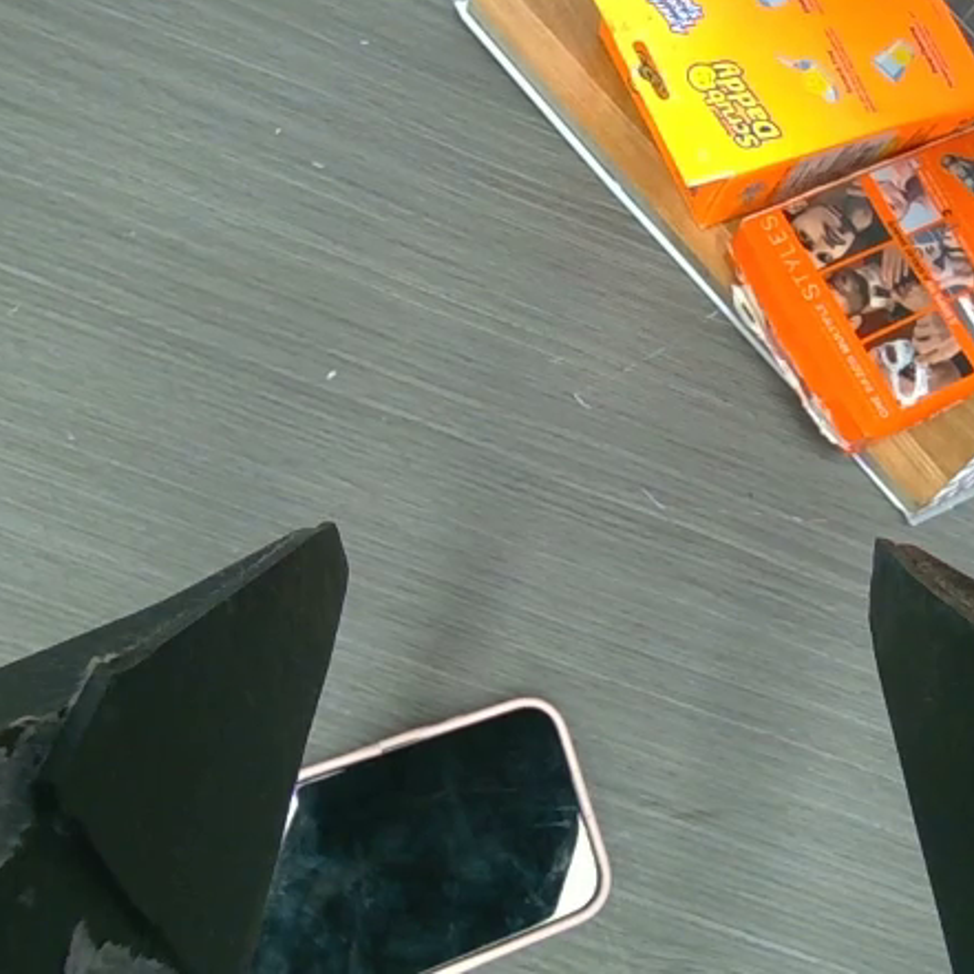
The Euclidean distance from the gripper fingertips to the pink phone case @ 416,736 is 20.1 centimeters.
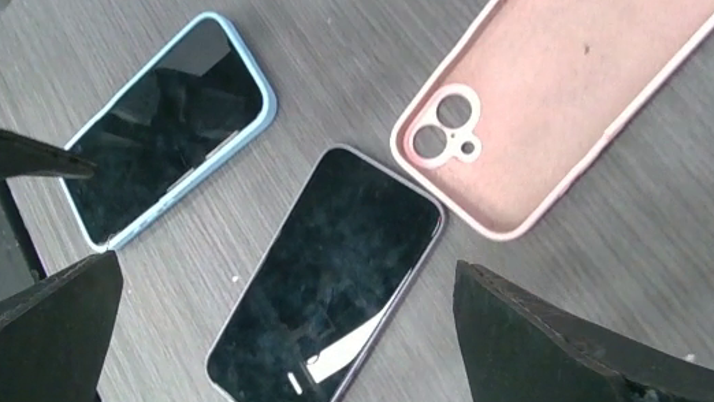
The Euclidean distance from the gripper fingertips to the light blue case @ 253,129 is 17.7 centimeters.
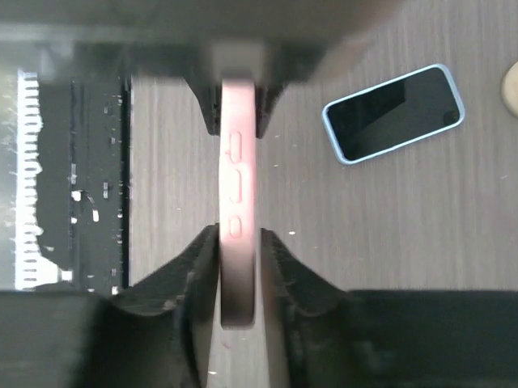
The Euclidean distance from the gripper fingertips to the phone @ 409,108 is 33.5 centimeters.
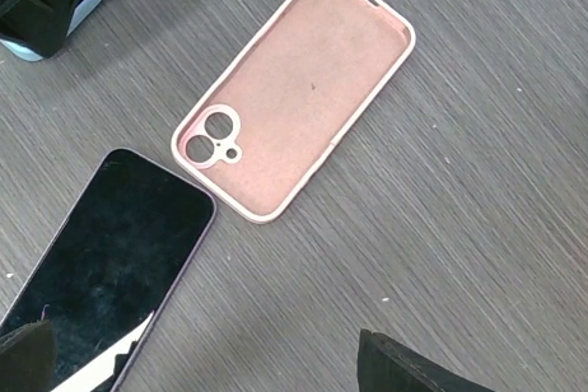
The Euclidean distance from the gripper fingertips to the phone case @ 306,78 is 22.5 centimeters.
